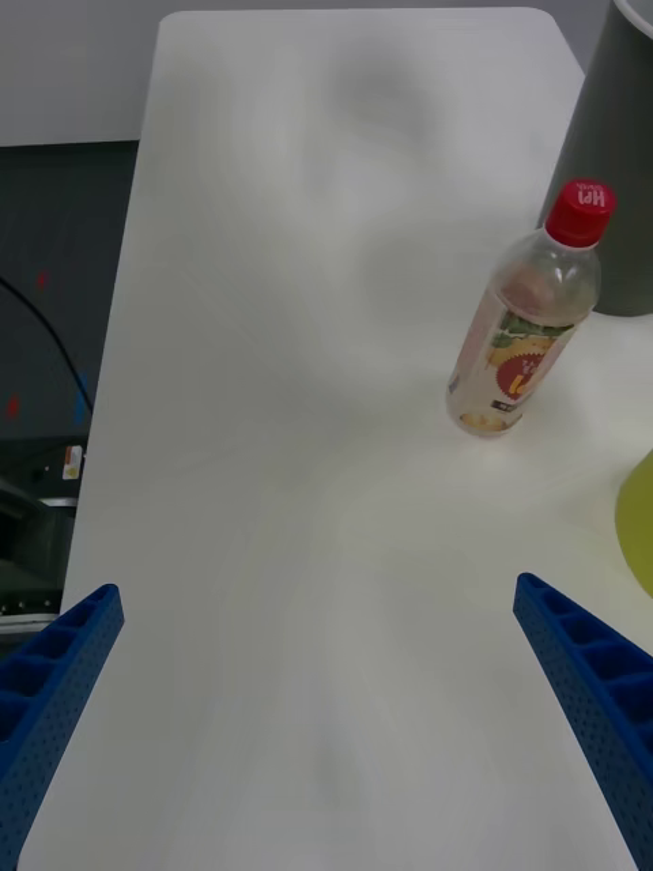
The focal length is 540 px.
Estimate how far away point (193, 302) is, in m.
0.51
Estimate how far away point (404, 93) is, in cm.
71.2
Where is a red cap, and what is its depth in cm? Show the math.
Position in the image: (581, 212)
Endpoints: (555, 200), (605, 225)
Size in pixels = sqrt((605 - 555)^2 + (225 - 200)^2) = 56 px
Real size: about 3.0 cm
Depth = focal length * real size / size in pixels = 540 * 3.0 / 56 = 28.9 cm
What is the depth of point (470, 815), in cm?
32.4
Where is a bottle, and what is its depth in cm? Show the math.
Position in the image: (538, 294)
Endpoints: (491, 279), (573, 333)
Size in pixels = sqrt((573 - 491)^2 + (333 - 279)^2) = 98 px
Real size: about 6.3 cm
Depth = focal length * real size / size in pixels = 540 * 6.3 / 98 = 34.7 cm
